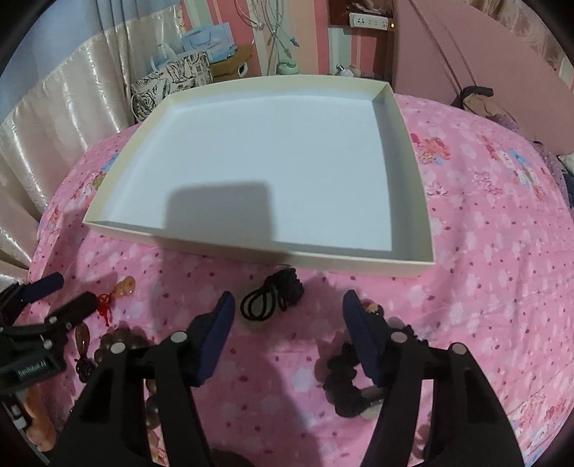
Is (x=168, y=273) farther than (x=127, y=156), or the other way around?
(x=127, y=156)

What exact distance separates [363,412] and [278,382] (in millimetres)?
63

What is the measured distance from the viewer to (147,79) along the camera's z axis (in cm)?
39.1

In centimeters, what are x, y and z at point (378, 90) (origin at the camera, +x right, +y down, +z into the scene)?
(11.9, -19.0, 22.6)

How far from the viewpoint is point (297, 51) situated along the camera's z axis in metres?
0.657

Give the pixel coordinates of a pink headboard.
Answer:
[484,64]

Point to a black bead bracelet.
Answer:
[344,380]

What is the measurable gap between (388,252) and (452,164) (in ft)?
0.454

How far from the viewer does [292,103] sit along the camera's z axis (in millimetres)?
254

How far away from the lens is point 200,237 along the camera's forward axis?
0.181 meters

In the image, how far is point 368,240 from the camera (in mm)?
163

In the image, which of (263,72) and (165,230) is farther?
(263,72)

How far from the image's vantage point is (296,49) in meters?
0.645

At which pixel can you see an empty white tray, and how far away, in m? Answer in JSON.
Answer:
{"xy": [287, 161], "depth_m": 0.206}

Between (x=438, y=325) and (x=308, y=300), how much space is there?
10.0 centimetres

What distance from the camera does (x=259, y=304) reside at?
15.0 cm

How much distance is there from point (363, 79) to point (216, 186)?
225mm

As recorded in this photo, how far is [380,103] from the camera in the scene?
0.228 m

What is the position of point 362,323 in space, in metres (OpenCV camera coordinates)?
(0.032, 0.038, 0.085)

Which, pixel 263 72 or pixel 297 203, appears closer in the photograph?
pixel 297 203
